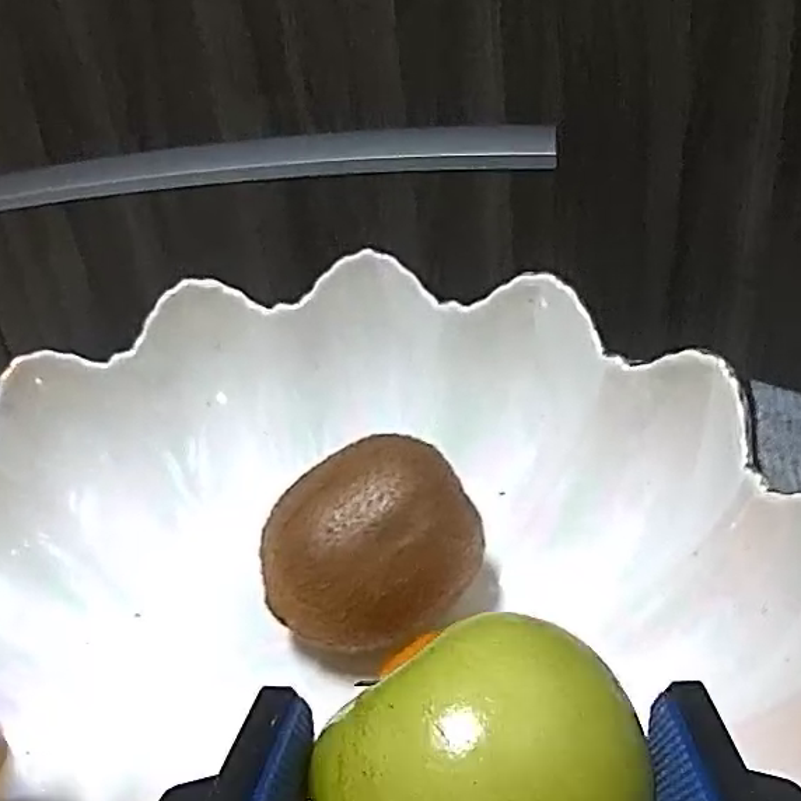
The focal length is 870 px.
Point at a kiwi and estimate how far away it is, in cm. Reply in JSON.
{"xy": [373, 559], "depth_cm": 22.3}
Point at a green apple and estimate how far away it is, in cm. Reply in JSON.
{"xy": [485, 776], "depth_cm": 9.8}
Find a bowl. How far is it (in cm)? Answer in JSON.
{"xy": [188, 314], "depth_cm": 28.2}
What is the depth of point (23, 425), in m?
0.260
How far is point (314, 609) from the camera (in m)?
0.228
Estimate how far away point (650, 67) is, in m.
0.595
